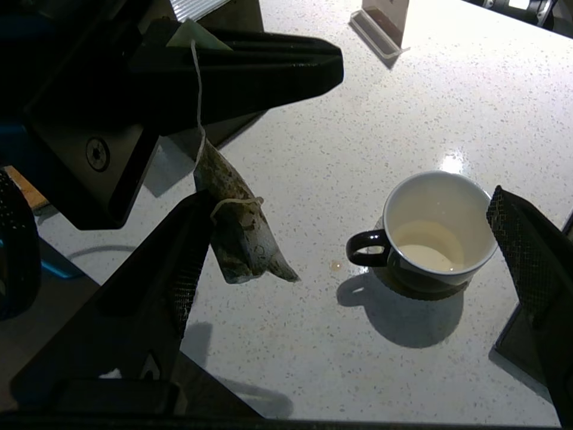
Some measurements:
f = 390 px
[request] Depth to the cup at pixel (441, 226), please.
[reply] About 34.7 centimeters.
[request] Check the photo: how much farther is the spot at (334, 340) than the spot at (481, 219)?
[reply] About 5.9 centimeters.
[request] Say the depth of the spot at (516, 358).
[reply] About 31.2 centimeters.
